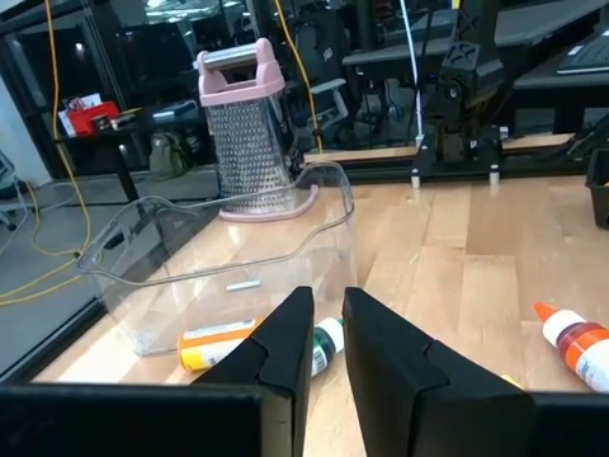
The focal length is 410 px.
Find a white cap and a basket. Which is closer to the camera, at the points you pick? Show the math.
White cap: at (563, 317), depth ≈ 29.0 cm
Basket: at (208, 279), depth ≈ 34.7 cm
Compare the depths: 29.0 < 34.7
Closer: white cap
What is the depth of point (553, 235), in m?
0.431
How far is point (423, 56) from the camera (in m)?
0.894
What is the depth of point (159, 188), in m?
3.642
